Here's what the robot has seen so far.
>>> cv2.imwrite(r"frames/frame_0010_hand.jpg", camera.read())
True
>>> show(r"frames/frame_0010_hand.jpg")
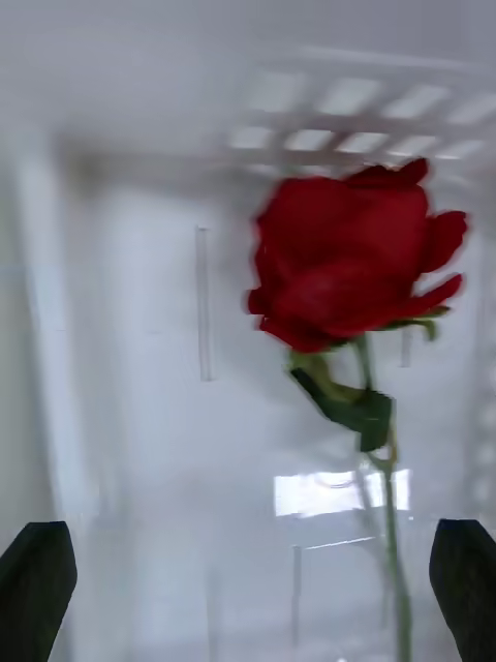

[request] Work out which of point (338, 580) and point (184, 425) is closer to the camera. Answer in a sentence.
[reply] Point (184, 425) is nearer.
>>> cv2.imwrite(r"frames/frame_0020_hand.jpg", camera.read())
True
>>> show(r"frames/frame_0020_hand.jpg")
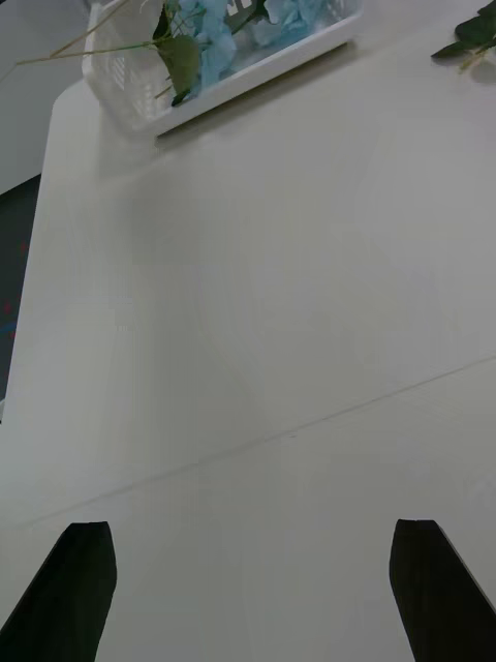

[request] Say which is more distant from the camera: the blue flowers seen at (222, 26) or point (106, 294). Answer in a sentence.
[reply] The blue flowers seen at (222, 26) are deeper.
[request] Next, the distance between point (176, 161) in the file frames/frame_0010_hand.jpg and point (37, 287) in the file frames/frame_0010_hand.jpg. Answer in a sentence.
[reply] I'd say 8.4 cm.
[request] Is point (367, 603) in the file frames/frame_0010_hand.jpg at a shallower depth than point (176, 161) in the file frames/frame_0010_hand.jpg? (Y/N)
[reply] N
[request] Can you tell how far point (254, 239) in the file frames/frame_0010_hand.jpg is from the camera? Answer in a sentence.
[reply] The camera is 19.7 cm from point (254, 239) in the file frames/frame_0010_hand.jpg.
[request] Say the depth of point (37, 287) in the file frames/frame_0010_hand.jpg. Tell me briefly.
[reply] Roughly 18.0 cm from the viewpoint.
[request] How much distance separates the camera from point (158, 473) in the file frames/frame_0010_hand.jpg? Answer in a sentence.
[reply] It's 20.6 cm away.
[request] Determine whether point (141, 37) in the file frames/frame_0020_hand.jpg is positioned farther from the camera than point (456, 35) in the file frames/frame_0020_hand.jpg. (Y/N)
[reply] Y
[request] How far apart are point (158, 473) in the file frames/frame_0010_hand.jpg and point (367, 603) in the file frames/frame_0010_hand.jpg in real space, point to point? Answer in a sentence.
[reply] It comes to 15.9 cm.
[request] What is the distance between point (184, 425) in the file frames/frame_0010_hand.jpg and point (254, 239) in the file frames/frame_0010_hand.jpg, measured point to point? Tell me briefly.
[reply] Straight line: 9.9 cm.
